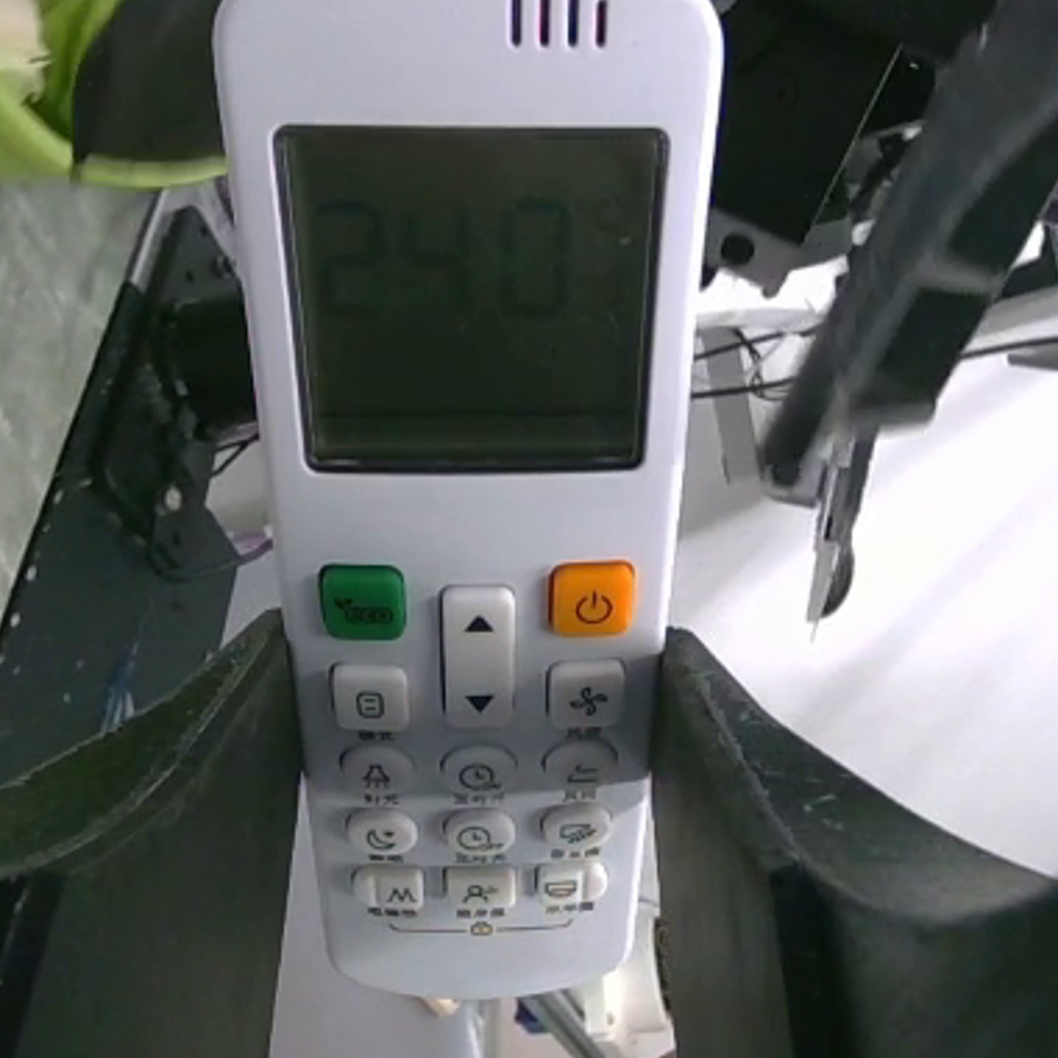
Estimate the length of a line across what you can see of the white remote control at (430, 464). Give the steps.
True size ≈ 4.4 cm
Endpoints: (268, 464), (680, 464)
Size in the image = 680 - 268 = 412 px
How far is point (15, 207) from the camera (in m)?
0.433
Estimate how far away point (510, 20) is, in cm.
9.5
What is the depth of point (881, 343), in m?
0.122
